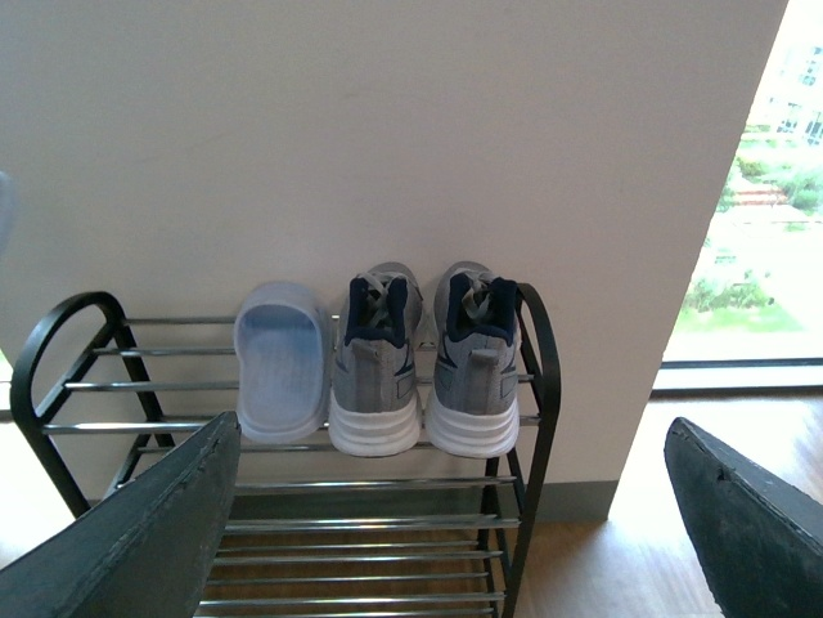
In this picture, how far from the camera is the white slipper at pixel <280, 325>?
52.4cm
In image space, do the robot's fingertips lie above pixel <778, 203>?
no
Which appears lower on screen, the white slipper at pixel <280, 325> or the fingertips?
the fingertips
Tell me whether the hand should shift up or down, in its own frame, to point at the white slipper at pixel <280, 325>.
down
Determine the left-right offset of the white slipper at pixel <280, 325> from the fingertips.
14.3cm to the left
